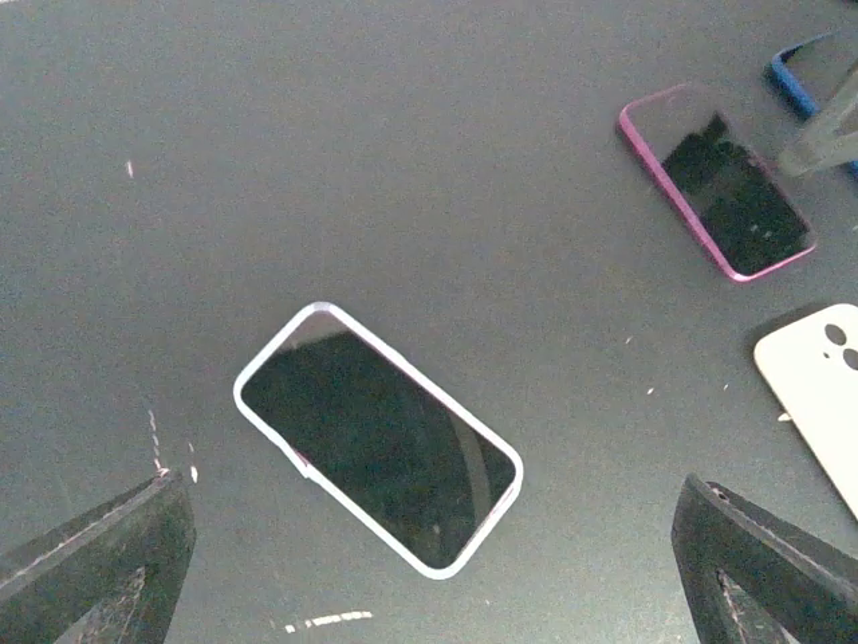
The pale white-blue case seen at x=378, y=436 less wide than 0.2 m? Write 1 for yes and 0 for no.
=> 1
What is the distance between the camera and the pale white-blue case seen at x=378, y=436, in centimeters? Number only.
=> 27.9
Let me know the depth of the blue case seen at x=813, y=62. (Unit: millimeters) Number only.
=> 405
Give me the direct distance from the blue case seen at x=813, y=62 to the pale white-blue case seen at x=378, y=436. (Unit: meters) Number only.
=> 0.437
